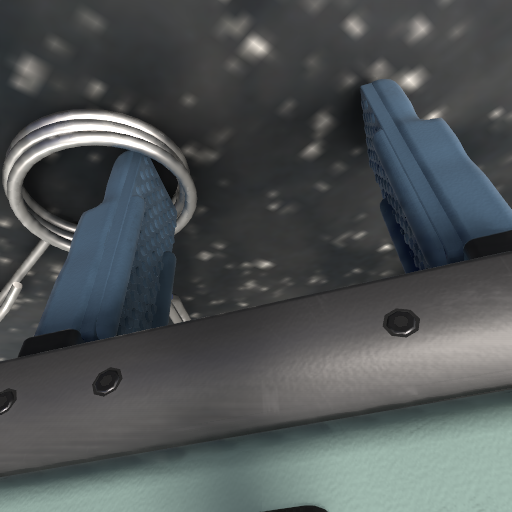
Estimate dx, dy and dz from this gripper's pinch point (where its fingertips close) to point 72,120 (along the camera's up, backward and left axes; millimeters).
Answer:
(5, 21, 53)

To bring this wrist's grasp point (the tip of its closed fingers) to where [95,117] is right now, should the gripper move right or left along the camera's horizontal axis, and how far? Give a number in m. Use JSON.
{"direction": "left", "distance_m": 0.048}

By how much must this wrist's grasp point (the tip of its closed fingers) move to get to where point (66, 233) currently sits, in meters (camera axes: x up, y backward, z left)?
(-0.025, -0.017, 0.070)

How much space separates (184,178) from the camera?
5.72 inches

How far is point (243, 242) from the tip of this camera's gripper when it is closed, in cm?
6.1

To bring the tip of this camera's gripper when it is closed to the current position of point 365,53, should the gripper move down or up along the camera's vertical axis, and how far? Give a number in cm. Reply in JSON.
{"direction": "up", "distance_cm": 2.4}

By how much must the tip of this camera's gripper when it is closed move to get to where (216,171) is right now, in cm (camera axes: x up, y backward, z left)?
(-0.3, -1.3, 1.5)

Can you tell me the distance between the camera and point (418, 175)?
0.322 ft

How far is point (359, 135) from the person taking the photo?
0.156 m

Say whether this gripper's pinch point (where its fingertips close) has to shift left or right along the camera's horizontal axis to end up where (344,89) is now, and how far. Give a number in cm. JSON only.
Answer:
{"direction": "right", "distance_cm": 2.6}

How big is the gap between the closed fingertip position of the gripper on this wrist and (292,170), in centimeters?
2.1

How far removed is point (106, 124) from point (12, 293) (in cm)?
10.5

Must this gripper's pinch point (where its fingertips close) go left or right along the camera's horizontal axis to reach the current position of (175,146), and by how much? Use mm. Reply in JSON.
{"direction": "left", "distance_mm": 27}

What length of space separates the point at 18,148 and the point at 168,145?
1.69 inches

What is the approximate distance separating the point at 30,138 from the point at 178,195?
0.050 metres

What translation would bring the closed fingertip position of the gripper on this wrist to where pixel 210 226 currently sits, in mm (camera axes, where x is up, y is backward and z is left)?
(-21, -41, 20)

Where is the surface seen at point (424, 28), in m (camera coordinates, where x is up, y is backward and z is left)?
(0.062, -0.125, -0.046)

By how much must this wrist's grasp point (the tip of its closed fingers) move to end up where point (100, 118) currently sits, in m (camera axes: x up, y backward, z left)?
(0.007, 0.018, 0.046)

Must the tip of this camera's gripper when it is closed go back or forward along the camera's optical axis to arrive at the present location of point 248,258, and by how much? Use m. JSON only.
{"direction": "forward", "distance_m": 0.067}

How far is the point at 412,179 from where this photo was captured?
9.8cm
